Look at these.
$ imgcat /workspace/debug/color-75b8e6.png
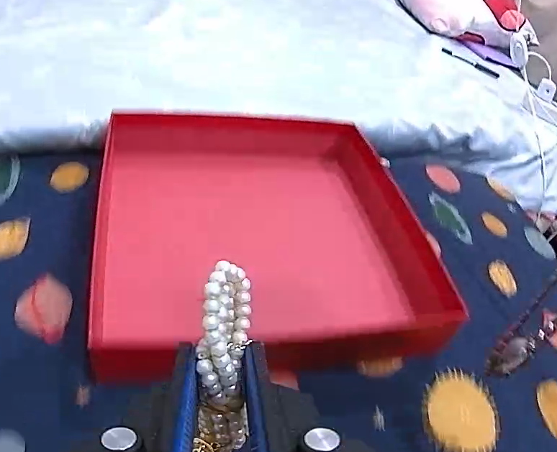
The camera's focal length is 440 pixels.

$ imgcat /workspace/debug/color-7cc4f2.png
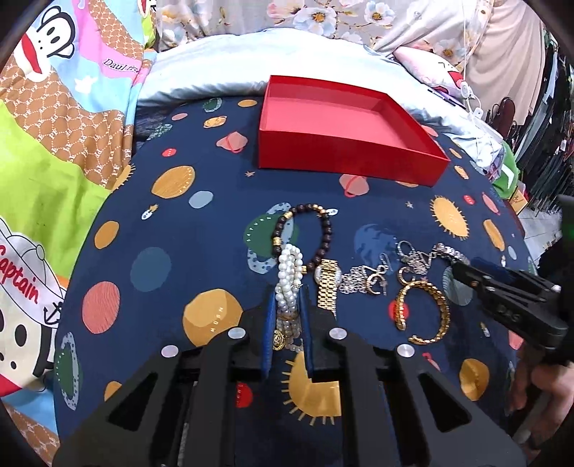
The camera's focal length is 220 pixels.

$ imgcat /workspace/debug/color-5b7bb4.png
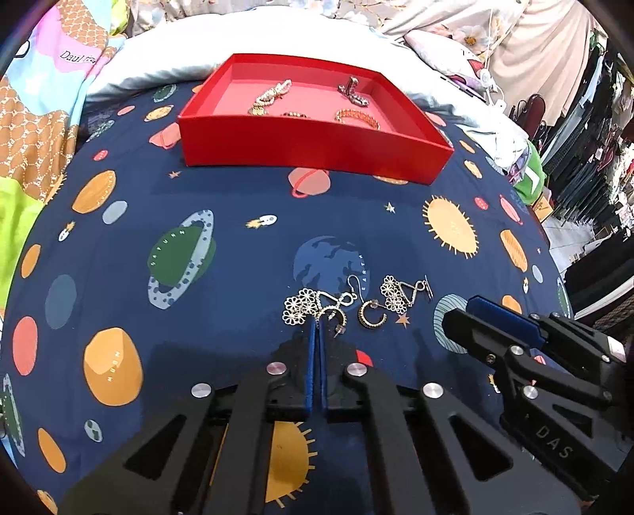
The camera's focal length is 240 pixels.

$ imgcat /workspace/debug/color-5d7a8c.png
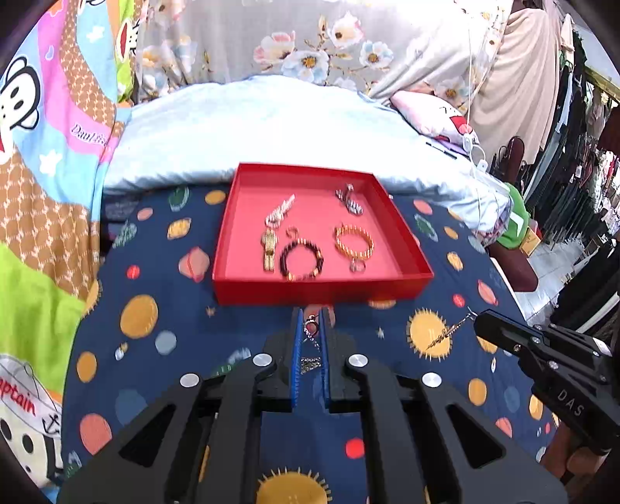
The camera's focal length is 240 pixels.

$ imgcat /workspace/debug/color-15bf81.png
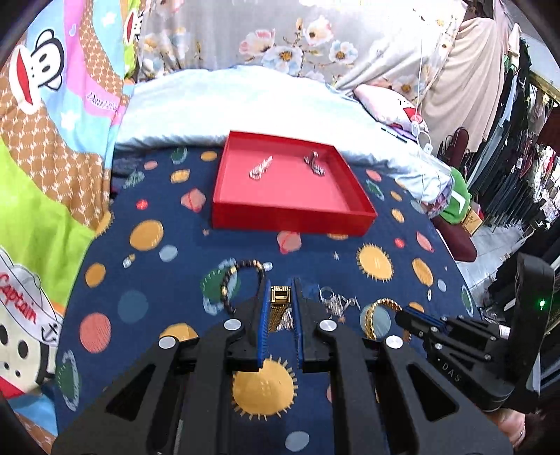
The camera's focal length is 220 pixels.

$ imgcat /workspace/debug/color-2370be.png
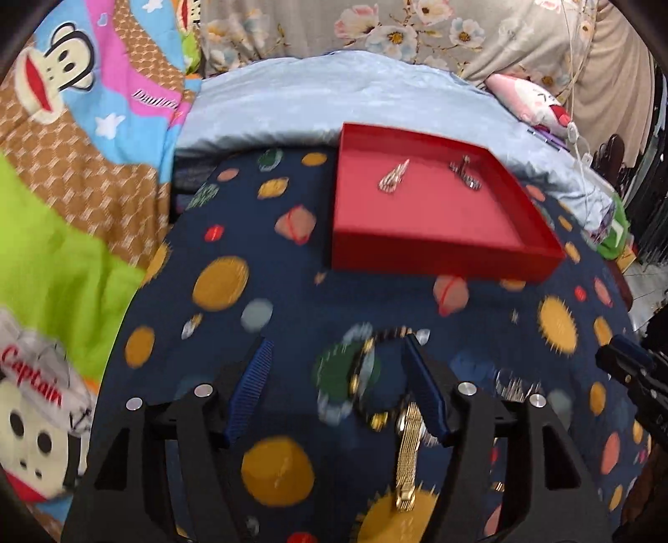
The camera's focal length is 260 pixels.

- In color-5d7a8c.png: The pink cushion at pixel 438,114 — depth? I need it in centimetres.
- 81.1 cm
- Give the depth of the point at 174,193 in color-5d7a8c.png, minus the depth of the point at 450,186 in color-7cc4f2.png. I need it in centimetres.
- 9.6 cm
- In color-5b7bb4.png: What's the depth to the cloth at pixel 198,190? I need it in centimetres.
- 16.8 cm
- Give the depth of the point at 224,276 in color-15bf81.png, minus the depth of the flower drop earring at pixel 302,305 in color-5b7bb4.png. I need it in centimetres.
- 10.3 cm
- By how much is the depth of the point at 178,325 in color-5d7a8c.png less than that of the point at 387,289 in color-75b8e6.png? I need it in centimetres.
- 13.6 cm
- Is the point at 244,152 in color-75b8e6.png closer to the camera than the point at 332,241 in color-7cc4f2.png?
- no
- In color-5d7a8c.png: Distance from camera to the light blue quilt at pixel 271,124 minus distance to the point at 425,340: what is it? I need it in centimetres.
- 30.5 cm
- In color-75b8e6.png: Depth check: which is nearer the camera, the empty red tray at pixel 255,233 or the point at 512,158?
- the empty red tray at pixel 255,233
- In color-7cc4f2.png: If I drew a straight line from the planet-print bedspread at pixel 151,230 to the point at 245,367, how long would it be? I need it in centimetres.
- 17.1 cm
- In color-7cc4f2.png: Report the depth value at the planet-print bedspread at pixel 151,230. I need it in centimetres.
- 17.9 cm
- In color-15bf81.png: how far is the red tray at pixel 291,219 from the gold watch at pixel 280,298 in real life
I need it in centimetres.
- 18.5 cm
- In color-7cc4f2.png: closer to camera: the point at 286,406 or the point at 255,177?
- the point at 286,406
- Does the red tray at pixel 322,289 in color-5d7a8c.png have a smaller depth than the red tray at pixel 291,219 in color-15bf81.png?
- yes
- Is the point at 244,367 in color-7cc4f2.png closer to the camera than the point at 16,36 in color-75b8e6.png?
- yes
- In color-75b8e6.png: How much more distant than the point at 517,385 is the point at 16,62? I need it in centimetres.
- 11.9 cm
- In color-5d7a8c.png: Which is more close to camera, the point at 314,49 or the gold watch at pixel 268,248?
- the gold watch at pixel 268,248
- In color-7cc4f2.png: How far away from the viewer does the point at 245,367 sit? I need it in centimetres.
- 6.0 cm
